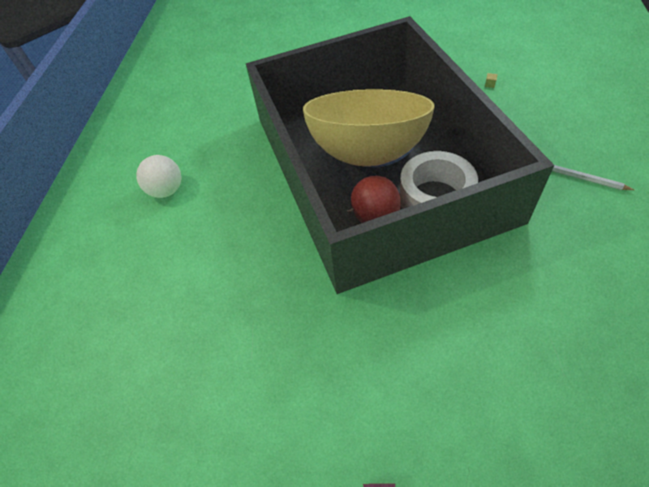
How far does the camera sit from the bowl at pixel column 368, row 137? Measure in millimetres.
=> About 579 millimetres.
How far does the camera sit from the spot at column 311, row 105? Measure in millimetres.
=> About 678 millimetres.
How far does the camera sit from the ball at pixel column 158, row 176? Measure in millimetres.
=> About 711 millimetres.
